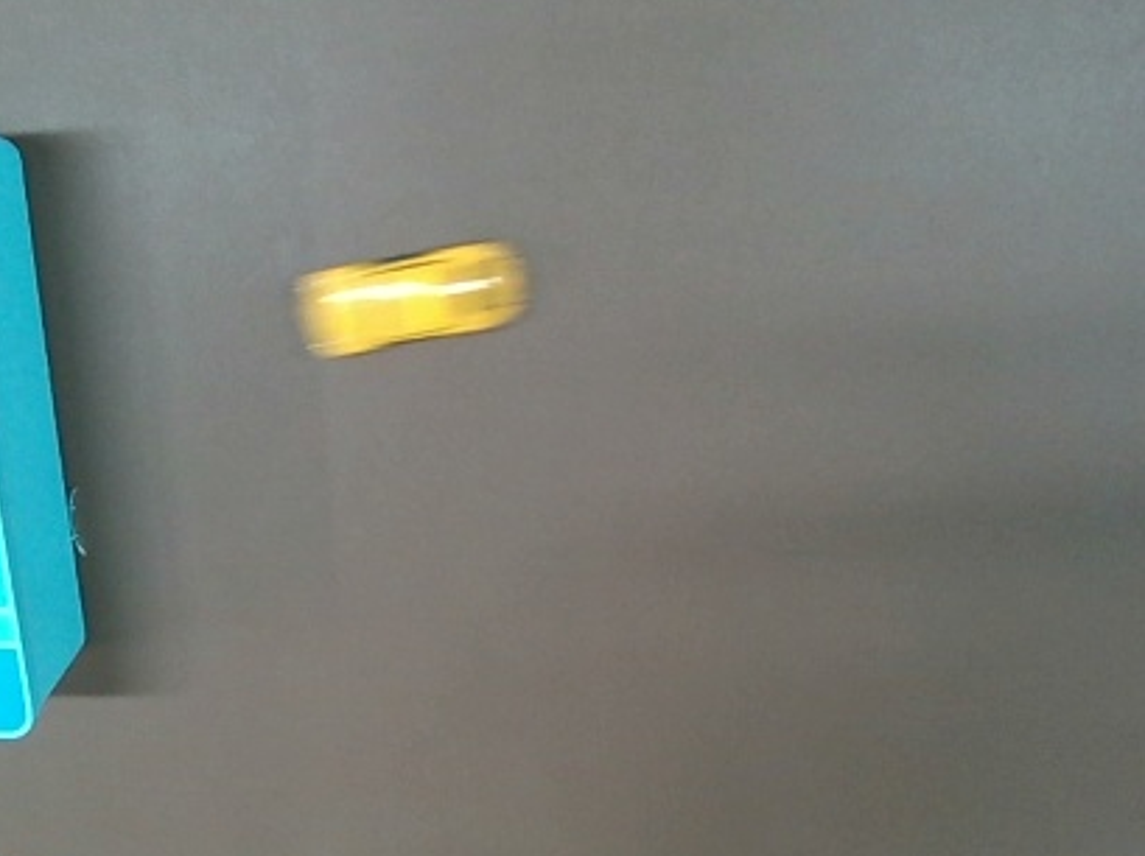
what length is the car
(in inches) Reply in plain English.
About 5.1 in, I think.

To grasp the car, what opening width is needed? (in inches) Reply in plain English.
1.8 in or so.

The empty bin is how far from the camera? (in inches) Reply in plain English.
I'd say 24.4 in.

